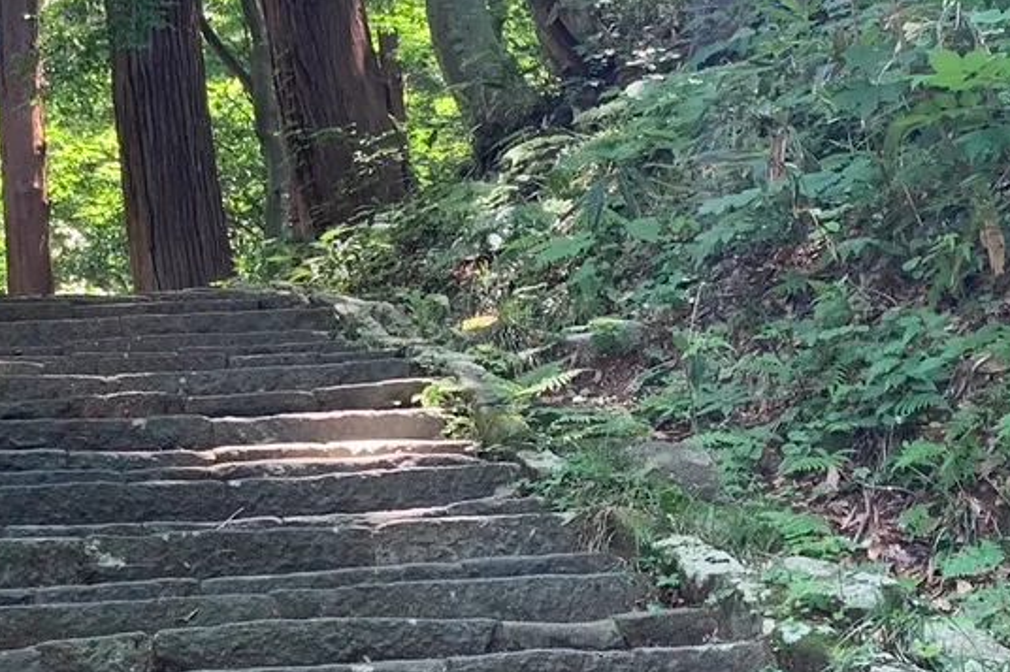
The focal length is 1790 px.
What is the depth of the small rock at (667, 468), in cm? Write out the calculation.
Edge pixels: (624, 450), (722, 480)
Actual size ~ 36.7 cm
Size in pixels = sqrt((722 - 624)**2 + (480 - 450)**2) = 102 px
Depth = focal length * actual size / size in pixels = 1790 * 36.7 / 102 = 644.0 cm
